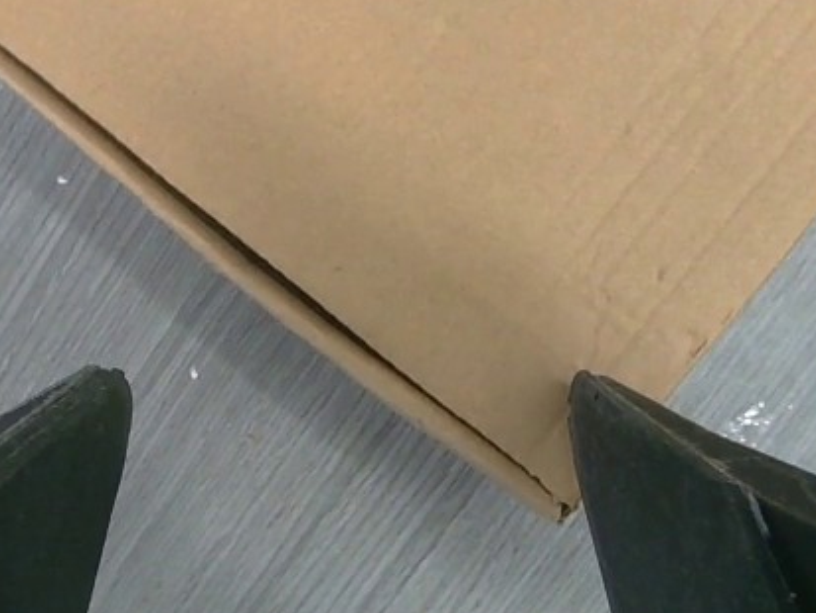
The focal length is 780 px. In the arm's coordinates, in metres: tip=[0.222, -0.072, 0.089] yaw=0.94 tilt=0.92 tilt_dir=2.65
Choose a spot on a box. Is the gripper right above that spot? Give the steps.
Box: pixel (520, 74)
Spot straight below the gripper: (357, 385)
Offset right in the picture ≈ 0.033 m
Offset up in the picture ≈ 0.063 m
Picture right, in the arm's axes = (cos(yaw), sin(yaw)) = (cos(0.94), sin(0.94)) = (0.590, 0.808)
Picture up, in the arm's axes = (-sin(yaw), cos(yaw)) = (-0.808, 0.590)
Move = offset right · picture right + offset up · picture up = 0.033 · (0.590, 0.808) + 0.063 · (-0.808, 0.590) = (-0.031, 0.064) m
Goal = tip + move = (0.222, -0.072) + (-0.031, 0.064) = (0.191, -0.008) m
Distance to move = √((-0.031)² + 0.064²) = 0.071 m
Lined up (within 0.02 m)? 0.071 ≥ 0.02, so no
